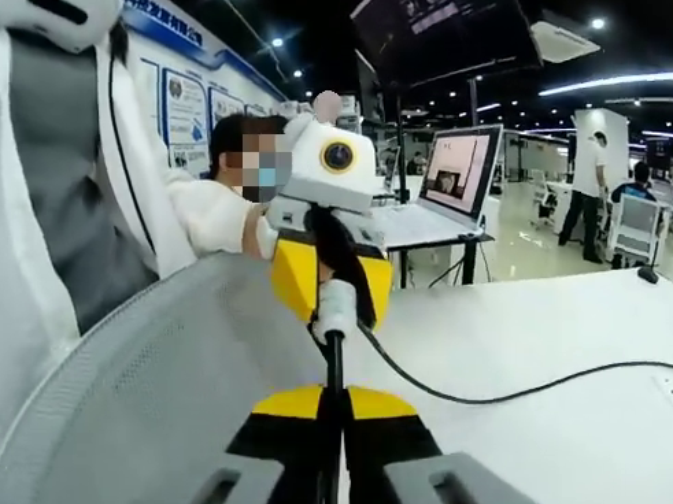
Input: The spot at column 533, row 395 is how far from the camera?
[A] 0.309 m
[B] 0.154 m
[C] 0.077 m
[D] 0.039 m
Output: A
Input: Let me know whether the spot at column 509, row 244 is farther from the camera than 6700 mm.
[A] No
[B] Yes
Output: A
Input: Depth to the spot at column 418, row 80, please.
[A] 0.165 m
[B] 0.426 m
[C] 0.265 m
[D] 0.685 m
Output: D
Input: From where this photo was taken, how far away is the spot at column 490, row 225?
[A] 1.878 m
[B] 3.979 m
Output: A
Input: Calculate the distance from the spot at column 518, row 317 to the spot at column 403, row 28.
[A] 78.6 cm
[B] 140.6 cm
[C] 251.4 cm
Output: A
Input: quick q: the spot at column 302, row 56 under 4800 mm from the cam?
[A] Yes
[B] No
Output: A
